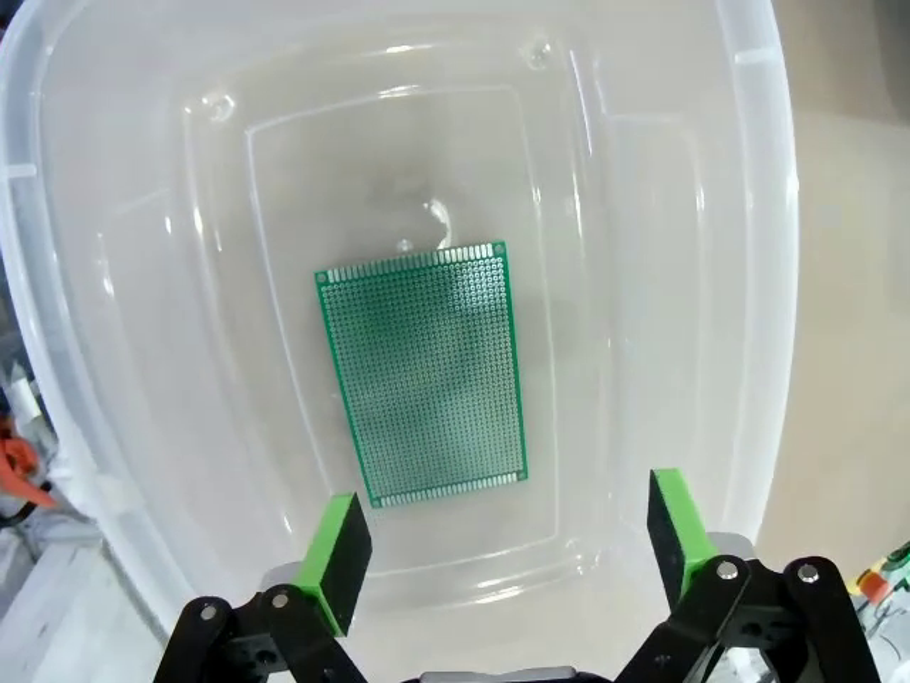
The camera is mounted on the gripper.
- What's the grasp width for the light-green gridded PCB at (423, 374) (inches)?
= 3.2
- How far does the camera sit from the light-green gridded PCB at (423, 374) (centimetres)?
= 23.0
